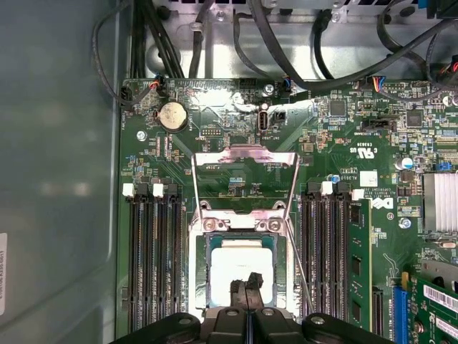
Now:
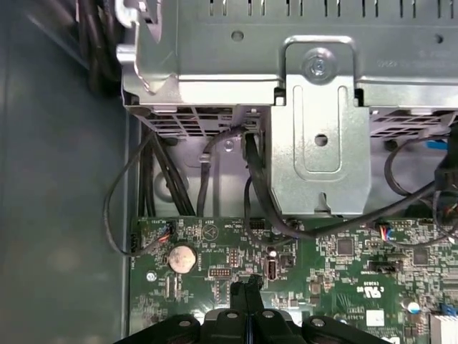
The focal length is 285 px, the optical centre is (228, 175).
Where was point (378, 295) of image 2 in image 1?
[372, 156]
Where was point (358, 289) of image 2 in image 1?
[352, 149]
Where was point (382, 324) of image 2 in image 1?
[375, 184]
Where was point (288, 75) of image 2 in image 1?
out of view
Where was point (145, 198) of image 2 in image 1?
[137, 66]
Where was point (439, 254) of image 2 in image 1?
[433, 116]
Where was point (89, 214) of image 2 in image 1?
[76, 23]
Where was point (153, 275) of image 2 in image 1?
[143, 134]
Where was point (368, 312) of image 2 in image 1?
[361, 173]
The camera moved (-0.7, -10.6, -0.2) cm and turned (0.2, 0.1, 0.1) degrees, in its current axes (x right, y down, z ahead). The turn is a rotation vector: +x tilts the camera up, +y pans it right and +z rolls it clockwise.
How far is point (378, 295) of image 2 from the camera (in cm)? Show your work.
Same point in image 1: (372, 156)
Lens distortion: small
Without the rotation = (372, 156) rotated by (-0.2, -0.1, -0.1) degrees = (371, 157)
Disparity in y = 157 − 295 = -138 px
Pixels from centre = 157 − 175 = -18 px
Depth = (focal length × move down − pixels from centre × move ahead) / disparity = (285 × (-10.6) − (-18) × (-0.2)) / (-138) = (-3021 − 3.6) / (-138) = -3024.6 / (-138) = 21.9 cm
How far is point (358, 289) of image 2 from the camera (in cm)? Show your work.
Same point in image 1: (352, 149)
Lens distortion: small
Without the rotation = (352, 149) rotated by (-0.2, -0.1, -0.1) degrees = (351, 150)
Disparity in y = 150 − 289 = -139 px
Pixels from centre = 150 − 175 = -25 px
Depth = (focal length × move down − pixels from centre × move ahead) / disparity = (285 × (-10.6) − (-25) × (-0.2)) / (-139) = (-3021 − 5) / (-139) = -3026 / (-139) = 21.8 cm
